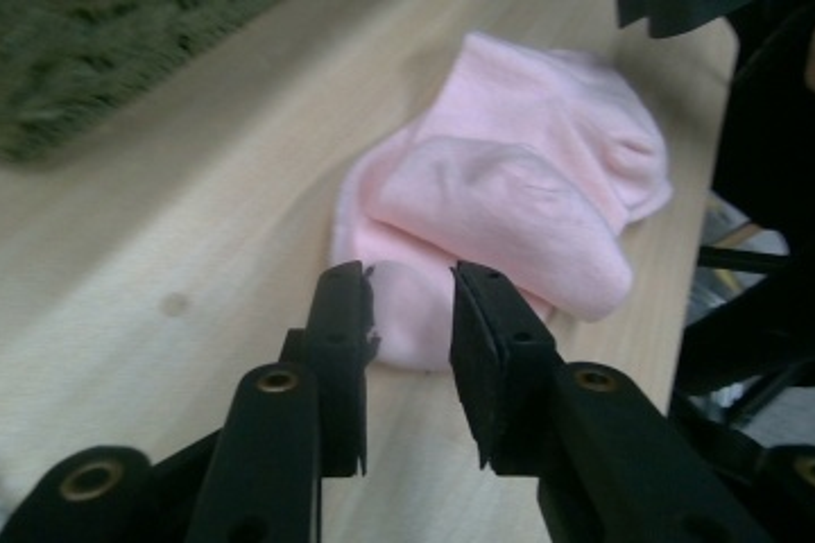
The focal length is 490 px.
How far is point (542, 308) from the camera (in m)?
0.158
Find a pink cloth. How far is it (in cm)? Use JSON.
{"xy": [508, 186], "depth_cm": 12.5}
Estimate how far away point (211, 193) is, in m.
0.134
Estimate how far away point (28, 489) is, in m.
0.095
